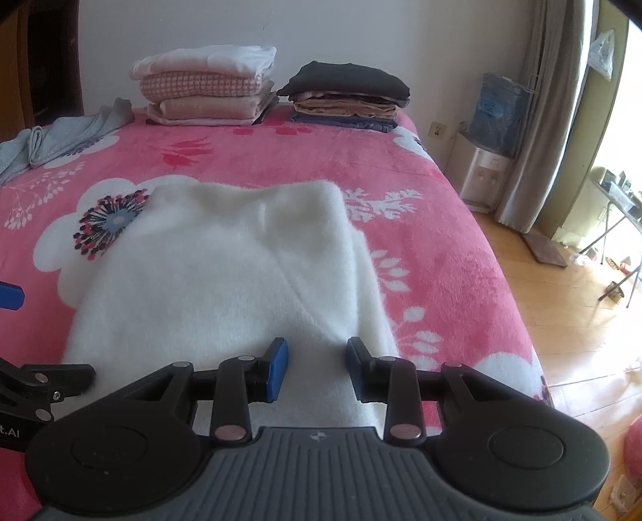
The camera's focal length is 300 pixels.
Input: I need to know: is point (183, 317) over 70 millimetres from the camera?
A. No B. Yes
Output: B.
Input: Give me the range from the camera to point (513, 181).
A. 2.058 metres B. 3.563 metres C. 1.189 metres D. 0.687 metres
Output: C.
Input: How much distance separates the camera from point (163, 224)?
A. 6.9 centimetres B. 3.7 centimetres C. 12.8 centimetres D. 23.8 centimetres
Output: D.
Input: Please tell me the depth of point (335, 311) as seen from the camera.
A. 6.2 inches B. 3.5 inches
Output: A.
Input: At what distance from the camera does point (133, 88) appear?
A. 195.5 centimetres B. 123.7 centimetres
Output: B.
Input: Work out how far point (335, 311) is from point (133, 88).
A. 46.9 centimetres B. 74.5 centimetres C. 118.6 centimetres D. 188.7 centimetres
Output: D.
